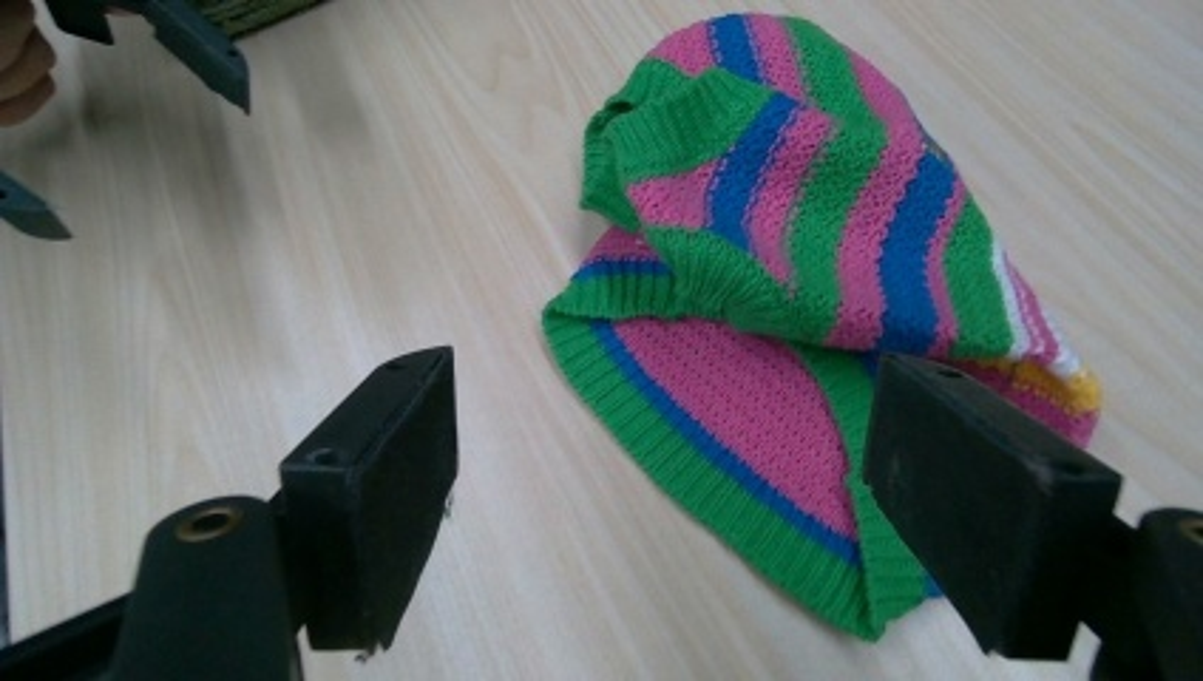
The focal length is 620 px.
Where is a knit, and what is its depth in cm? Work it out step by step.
Pixel: (795, 256)
Endpoints: (644, 466), (951, 164)
Apparent size = sqrt((951 - 644)^2 + (466 - 164)^2) = 431 px
Real size: about 13.7 cm
Distance from the camera = focal length * real size / apparent size = 620 * 13.7 / 431 = 19.7 cm
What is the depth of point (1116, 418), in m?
0.190
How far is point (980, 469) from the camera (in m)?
0.073
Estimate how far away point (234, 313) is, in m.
0.251
